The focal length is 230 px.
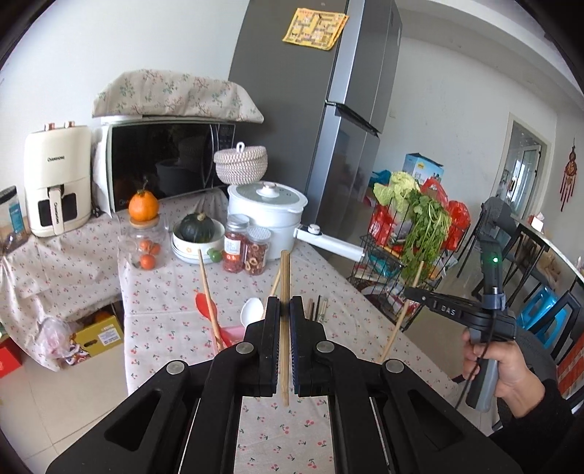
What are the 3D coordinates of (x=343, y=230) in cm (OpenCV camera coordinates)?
(37.5, -9.8, 141.0)

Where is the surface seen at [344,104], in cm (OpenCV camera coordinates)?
(20.9, -50.3, 66.0)

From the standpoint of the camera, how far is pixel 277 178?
2.978 ft

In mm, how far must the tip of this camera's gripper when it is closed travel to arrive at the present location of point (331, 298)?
477

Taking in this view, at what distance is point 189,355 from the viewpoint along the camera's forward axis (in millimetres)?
354

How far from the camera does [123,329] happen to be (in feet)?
1.940

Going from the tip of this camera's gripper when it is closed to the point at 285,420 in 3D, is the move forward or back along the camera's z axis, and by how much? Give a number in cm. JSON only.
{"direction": "forward", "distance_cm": 15.1}

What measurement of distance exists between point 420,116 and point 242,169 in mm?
2929

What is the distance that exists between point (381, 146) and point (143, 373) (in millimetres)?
3326

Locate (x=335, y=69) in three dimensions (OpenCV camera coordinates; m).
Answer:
(0.181, -0.641, 0.613)

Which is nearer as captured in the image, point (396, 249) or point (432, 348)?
point (396, 249)

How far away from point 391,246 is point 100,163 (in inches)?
35.51

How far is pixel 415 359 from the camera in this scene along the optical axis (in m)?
0.406

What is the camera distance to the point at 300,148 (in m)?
0.807

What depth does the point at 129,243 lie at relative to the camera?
462 mm

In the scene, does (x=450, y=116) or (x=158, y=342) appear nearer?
(x=158, y=342)

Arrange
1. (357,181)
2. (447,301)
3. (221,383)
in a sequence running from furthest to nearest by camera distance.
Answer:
(357,181)
(447,301)
(221,383)

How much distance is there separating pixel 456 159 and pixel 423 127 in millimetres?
610

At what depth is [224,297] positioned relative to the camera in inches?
19.90

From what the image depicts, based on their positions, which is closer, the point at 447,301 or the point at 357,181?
the point at 447,301

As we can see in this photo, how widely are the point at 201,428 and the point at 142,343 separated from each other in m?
0.417

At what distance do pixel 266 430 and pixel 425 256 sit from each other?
523 mm

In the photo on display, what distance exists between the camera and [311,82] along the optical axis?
0.679 metres

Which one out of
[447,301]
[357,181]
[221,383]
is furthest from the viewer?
[357,181]

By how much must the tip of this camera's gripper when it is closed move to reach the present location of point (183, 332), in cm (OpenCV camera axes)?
(-20.3, 13.9, 26.2)

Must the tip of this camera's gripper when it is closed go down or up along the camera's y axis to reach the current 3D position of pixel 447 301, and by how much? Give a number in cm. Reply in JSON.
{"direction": "down", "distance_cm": 3.1}

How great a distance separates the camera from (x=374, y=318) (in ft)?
1.716
